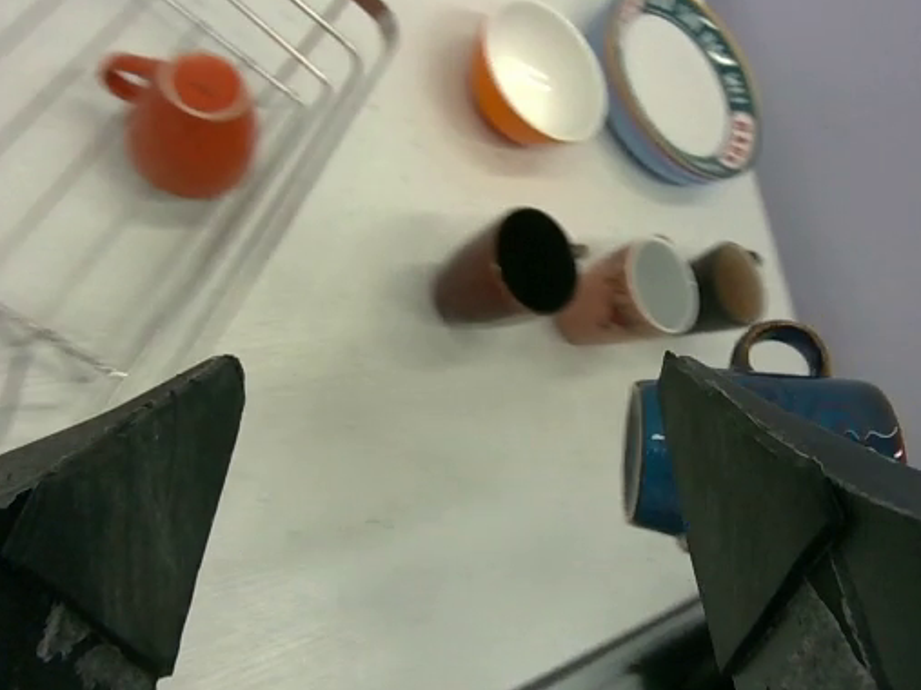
Q: Which direction, right or left, would the dark blue mug at column 849, row 407 need to go to end up on the other side of the orange mug at column 191, row 126 as seen by the camera?
A: left
Q: If a reach ended at the dark blue mug at column 849, row 407 instead of the orange mug at column 191, row 126, which way must the arm go to fix it, left or right?
A: left
Q: If pixels are streamed from the bottom row upward, does the orange mug at column 191, row 126 arrive after the dark blue mug at column 849, row 407?
A: yes
